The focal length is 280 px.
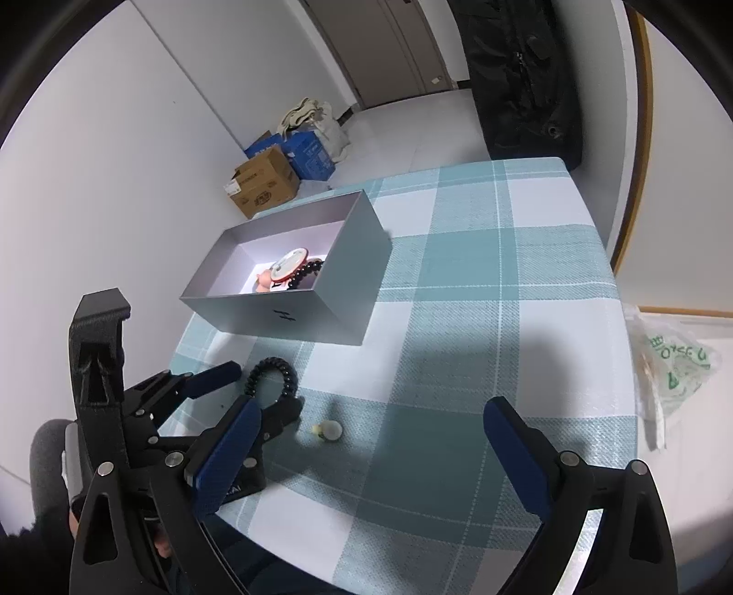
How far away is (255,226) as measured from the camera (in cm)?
26.1

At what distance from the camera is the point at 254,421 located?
0.309ft

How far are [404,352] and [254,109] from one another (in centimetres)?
167.7

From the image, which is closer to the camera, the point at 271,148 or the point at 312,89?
the point at 271,148

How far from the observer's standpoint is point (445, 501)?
0.391 ft

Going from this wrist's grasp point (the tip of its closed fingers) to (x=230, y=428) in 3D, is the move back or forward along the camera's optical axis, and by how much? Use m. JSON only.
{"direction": "back", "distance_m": 0.050}

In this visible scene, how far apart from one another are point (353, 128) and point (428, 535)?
2.31 m

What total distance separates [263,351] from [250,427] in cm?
15.2

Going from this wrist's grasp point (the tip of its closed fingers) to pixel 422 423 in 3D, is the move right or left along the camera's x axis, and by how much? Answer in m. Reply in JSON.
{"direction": "right", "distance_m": 0.026}

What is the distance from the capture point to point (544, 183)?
0.21 m

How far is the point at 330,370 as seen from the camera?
0.20 m

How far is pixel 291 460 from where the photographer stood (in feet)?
0.54

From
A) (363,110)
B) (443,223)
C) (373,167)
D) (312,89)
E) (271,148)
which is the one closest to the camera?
(443,223)

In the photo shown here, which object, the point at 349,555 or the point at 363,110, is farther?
the point at 363,110

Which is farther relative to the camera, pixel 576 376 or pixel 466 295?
pixel 466 295

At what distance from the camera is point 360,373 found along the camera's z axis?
0.18m

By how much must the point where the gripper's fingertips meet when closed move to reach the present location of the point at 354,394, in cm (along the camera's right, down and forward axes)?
(-1.3, 1.3, 4.8)

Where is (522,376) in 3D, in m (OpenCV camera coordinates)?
(0.083, 0.033, 0.139)

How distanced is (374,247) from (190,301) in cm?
17.9

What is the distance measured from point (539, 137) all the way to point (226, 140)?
1353 mm

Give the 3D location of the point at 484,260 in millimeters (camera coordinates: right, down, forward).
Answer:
(82, -42, 194)

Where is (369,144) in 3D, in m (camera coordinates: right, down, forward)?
(-0.020, -1.037, 1.469)

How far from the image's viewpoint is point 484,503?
0.363 ft

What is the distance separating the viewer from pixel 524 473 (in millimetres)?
65

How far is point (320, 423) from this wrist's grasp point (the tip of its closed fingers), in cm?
5.5

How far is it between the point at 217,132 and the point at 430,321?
142.7cm

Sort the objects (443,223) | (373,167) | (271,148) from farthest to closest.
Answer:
(373,167) > (271,148) > (443,223)
